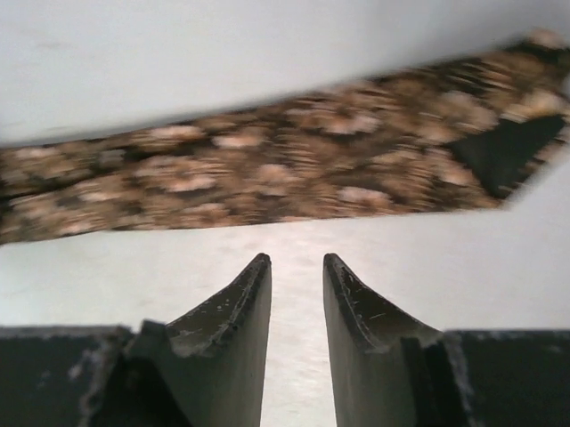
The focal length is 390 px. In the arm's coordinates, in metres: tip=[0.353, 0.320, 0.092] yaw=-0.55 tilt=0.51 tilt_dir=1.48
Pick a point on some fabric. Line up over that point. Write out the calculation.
Fabric: pixel (423, 138)
Going straight down, the gripper lands at: (329, 191)
Gap right in the image ~ 0.048 m
Gap up in the image ~ 0.031 m
Image right, in the arm's axes = (cos(yaw), sin(yaw)) = (cos(-0.55), sin(-0.55)) = (0.853, -0.523)
Image up, in the arm's axes = (-sin(yaw), cos(yaw)) = (0.523, 0.853)
Move = gap right * image right + gap up * image up = 0.048 * (0.853, -0.523) + 0.031 * (0.523, 0.853) = (0.057, 0.001) m
New position = tip + move = (0.353, 0.320) + (0.057, 0.001) = (0.410, 0.321) m
Distance to move = sqrt(0.057**2 + 0.001**2) = 0.057 m
Lined up before moving (within 0.02 m)? 0.057 >= 0.02, so no
